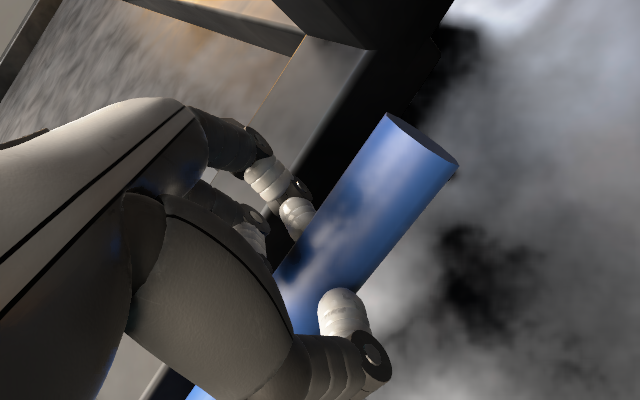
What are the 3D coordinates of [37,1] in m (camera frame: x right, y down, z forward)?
(-0.687, -0.483, 1.059)

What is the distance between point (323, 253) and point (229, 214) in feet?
0.12

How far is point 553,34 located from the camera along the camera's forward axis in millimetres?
196

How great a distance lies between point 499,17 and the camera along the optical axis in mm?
219

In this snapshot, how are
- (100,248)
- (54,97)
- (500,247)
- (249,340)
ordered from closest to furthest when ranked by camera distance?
(100,248)
(249,340)
(500,247)
(54,97)

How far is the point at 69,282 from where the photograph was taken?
0.200 feet

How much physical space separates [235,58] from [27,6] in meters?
3.52

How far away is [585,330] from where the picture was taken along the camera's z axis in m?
0.15

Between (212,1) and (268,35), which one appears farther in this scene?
(212,1)

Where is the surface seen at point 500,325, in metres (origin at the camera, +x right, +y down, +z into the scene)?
(0.068, 0.047, 0.164)

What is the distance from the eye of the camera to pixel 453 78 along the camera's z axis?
223 millimetres

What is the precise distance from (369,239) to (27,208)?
0.10m

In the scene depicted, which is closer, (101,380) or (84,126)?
(101,380)

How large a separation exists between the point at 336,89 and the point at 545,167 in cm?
9.9

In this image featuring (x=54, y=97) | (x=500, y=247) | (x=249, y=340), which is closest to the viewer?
(x=249, y=340)

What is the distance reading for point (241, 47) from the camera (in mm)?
383

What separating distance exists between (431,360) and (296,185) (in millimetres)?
89

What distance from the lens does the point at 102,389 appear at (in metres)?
0.24

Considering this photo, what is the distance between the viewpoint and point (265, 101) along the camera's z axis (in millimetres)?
247

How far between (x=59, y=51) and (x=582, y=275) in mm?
1003

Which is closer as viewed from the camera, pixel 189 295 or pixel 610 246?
pixel 189 295

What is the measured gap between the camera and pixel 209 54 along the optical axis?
42.0cm

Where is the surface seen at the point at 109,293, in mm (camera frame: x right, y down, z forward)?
(-33, 15, 68)
